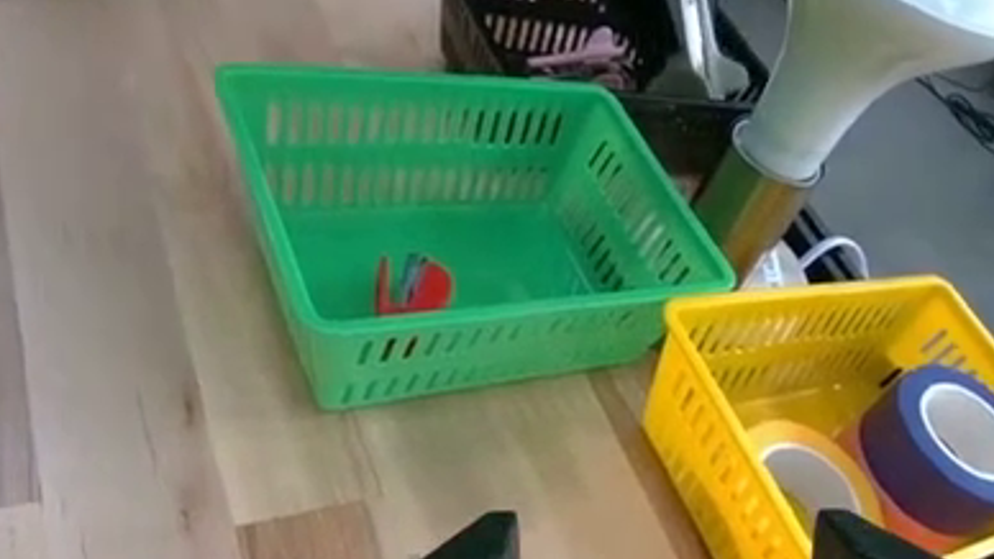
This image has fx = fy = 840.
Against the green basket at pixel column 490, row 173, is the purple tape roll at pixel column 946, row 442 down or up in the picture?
down
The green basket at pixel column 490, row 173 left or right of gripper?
left
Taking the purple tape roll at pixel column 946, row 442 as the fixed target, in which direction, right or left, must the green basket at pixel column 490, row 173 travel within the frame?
right
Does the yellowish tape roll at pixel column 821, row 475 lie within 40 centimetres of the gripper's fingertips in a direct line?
yes
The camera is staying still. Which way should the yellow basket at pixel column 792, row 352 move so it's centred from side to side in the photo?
left
